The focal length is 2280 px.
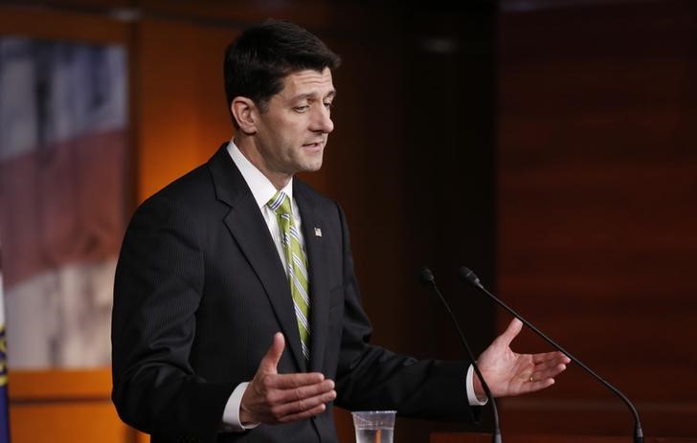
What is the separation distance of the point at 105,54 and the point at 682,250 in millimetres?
2780

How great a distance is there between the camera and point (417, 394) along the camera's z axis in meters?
5.57

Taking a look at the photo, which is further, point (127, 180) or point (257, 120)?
point (127, 180)

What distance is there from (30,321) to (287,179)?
503cm

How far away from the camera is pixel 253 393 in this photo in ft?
14.0

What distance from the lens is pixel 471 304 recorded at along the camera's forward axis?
11797 millimetres

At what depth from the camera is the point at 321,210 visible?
18.6 feet

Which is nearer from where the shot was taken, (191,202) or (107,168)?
(191,202)

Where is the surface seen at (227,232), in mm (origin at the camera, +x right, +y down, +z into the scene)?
(-270, 26, 5094)

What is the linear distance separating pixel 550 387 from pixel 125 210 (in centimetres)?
212

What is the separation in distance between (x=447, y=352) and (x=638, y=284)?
1861mm

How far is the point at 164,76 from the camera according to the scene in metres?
10.7

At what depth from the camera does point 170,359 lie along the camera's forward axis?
4.67 meters

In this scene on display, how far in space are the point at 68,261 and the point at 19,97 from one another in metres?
0.79

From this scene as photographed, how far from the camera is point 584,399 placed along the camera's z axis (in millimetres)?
10352

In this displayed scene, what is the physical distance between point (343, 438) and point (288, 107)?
20.2 feet

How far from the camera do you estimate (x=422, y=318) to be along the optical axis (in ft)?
39.0

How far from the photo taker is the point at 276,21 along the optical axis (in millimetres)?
5434

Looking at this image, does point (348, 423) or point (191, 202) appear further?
point (348, 423)

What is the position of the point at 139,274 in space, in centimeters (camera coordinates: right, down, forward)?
(-45, 11, 487)

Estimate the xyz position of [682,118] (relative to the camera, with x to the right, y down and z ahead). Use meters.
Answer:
(1.48, -0.46, 10.12)
